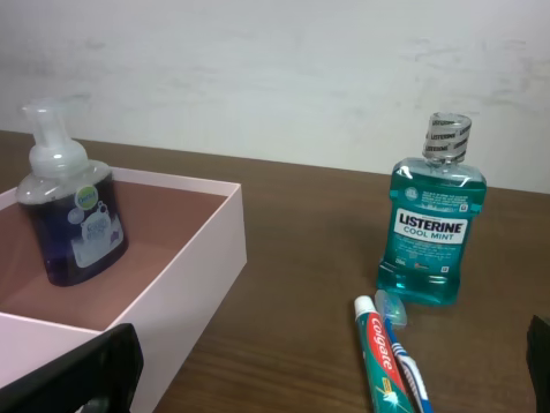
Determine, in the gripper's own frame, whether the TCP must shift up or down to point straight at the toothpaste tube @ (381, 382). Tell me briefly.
Go down.
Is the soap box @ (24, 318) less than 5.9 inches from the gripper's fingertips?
no
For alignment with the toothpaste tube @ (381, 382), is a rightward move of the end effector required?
yes
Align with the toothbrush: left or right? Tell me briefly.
Should be right.
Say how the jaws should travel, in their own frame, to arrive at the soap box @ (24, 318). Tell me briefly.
Move 6.4 inches left, 2.8 inches down and 3.4 inches forward.
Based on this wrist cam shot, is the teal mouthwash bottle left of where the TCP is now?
no
